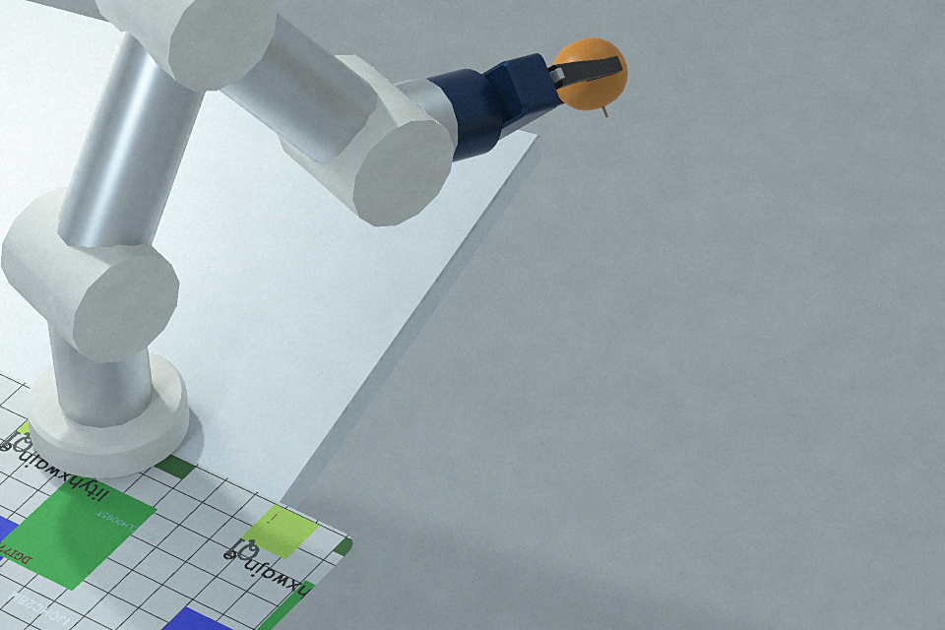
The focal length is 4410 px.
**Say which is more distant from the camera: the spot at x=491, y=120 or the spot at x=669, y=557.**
the spot at x=669, y=557

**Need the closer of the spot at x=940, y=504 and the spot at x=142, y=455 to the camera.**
the spot at x=142, y=455

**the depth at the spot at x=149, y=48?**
about 347 cm

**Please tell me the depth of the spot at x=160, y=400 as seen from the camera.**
about 369 cm

